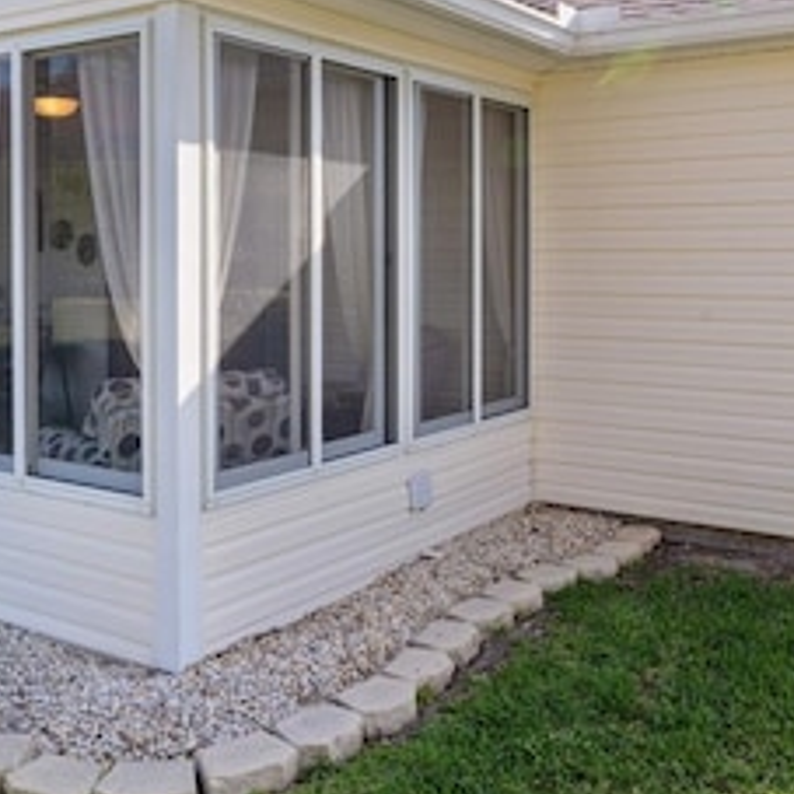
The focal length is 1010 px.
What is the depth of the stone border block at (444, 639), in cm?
437.3
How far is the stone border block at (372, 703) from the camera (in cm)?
377.1
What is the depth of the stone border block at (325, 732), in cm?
355.1
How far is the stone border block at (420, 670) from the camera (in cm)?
409.0
